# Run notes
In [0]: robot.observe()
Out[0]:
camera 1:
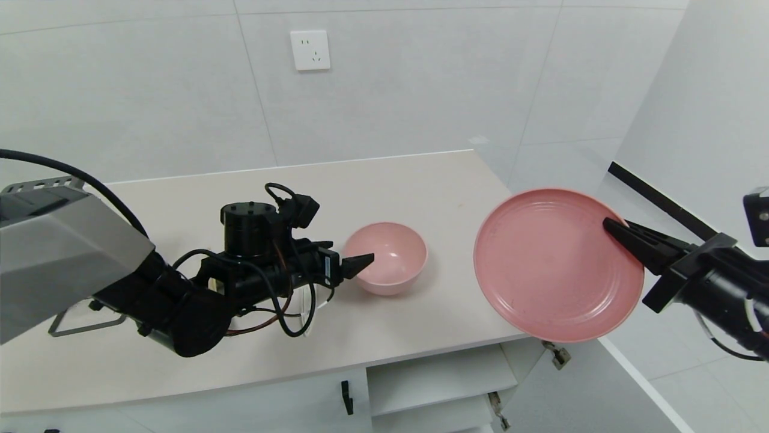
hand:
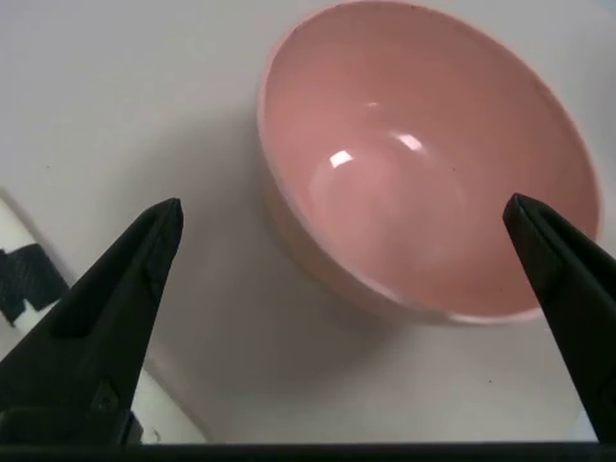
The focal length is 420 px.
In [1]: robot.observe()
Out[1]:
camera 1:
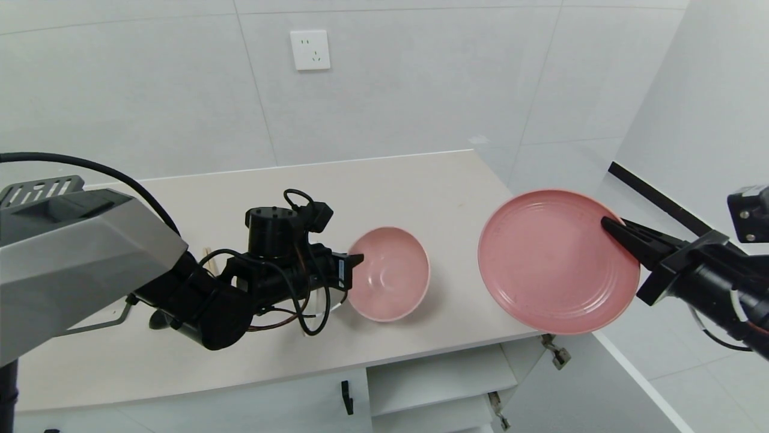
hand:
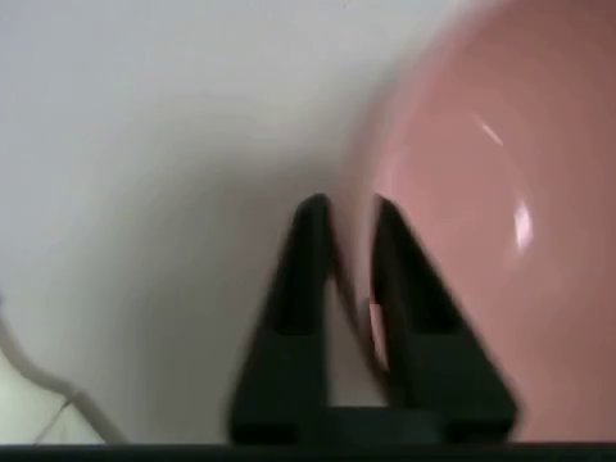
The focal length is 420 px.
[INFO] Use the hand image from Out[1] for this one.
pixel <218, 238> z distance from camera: 17.5 centimeters
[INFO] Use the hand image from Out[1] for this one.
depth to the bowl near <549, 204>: 15.8 centimeters
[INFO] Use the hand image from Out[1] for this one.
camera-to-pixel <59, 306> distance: 15.2 centimeters
